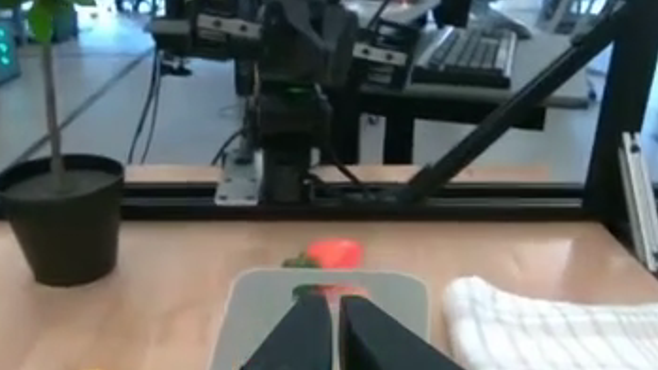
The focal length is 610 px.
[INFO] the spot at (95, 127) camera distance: 353 cm
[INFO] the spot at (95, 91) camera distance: 418 cm
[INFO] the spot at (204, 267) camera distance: 60 cm
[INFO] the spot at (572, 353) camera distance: 48 cm
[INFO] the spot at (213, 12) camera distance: 49 cm
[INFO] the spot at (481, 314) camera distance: 50 cm
